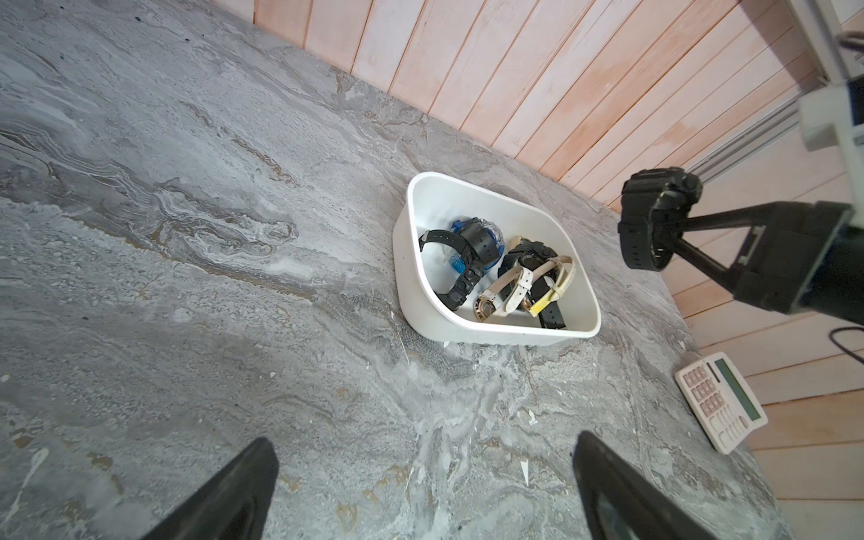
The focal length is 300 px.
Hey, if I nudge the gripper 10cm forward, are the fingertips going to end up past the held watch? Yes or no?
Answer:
no
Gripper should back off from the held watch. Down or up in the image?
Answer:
down
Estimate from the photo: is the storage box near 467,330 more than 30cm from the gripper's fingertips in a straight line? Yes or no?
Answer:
no
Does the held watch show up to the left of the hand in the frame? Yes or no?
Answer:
no
